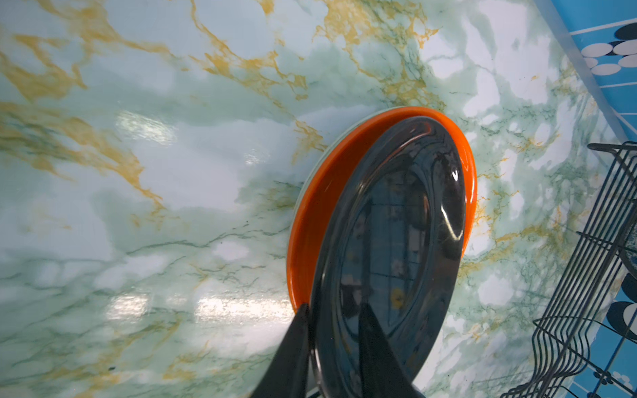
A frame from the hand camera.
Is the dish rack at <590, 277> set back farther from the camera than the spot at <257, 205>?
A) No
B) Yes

B

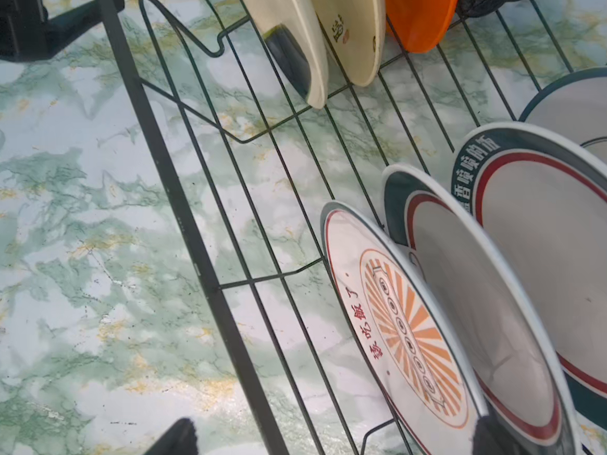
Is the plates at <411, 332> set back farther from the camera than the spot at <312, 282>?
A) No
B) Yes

A

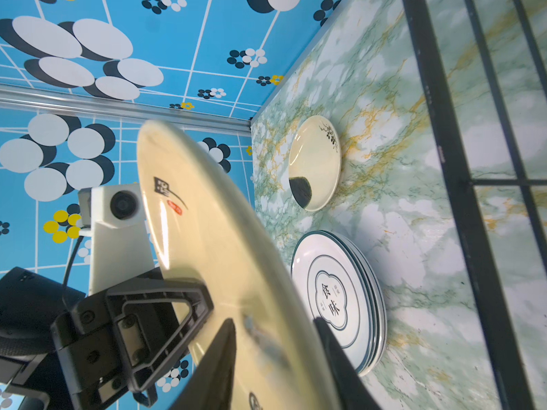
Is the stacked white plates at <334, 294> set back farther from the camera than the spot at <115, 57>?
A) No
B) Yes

A

